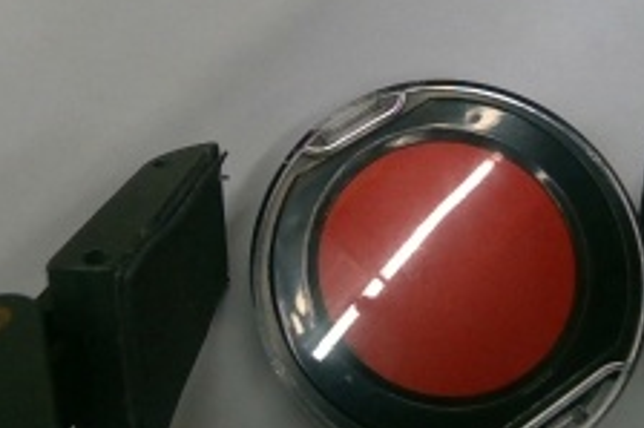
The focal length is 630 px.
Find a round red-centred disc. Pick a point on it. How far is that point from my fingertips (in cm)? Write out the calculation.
Where the fingertips would meet: pixel (421, 188), depth ≈ 11.4 cm
Round red-centred disc: pixel (449, 277), depth ≈ 9.6 cm
Forward = object depth - fingertip depth = 9.6 - 11.4 = -1.8 cm
Right of the fingertips ≈ 0.3 cm
Down from the fingertips ≈ 1.3 cm
Straight-line distance = √(forward² + right² + down²) = √((-1.8)² + 0.3² + 1.3²) = 2.2 cm
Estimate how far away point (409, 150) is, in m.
0.10
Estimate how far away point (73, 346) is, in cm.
6.2
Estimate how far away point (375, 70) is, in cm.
12.0
